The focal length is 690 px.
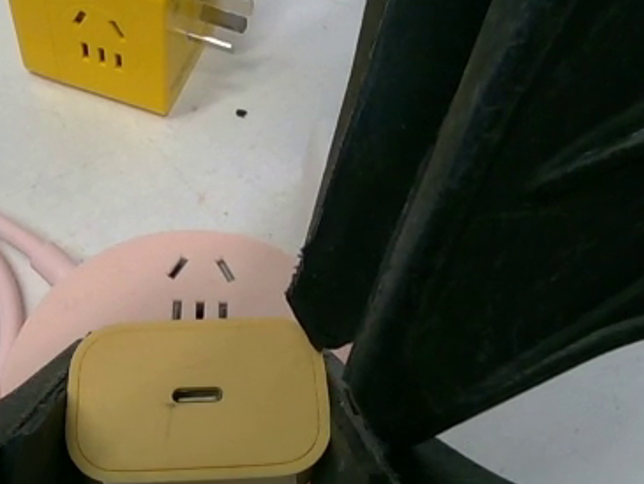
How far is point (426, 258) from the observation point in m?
0.08

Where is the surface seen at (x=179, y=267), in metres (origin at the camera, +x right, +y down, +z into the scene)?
(-0.041, 0.007, 0.194)

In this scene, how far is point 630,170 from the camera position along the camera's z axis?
8.1cm

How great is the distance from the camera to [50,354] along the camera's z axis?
17.2 cm

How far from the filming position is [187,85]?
26.8 centimetres

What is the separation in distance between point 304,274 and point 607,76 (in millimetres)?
54

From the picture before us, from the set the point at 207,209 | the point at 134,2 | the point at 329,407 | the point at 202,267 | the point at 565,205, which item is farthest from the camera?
the point at 207,209

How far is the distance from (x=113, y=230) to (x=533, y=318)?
17.2 cm

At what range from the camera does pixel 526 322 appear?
0.09 meters

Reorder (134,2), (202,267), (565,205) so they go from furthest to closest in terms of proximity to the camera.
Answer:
(134,2)
(202,267)
(565,205)

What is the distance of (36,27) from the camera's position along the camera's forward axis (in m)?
0.23

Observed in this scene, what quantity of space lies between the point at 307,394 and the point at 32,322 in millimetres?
99

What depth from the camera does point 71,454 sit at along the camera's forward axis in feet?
0.34

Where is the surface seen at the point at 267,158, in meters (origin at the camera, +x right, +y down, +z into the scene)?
(-0.021, -0.031, 0.256)

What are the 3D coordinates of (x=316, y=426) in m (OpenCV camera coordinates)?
(-0.001, 0.029, 0.109)

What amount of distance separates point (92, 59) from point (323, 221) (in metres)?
0.16

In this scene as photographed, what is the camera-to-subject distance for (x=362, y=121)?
0.11 metres

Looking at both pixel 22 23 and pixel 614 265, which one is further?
pixel 22 23

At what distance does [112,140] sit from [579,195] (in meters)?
0.20

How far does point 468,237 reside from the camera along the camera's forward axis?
0.260 ft

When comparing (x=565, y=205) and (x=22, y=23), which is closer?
(x=565, y=205)

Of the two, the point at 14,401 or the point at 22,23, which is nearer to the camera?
the point at 14,401

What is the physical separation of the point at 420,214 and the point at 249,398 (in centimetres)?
4.6
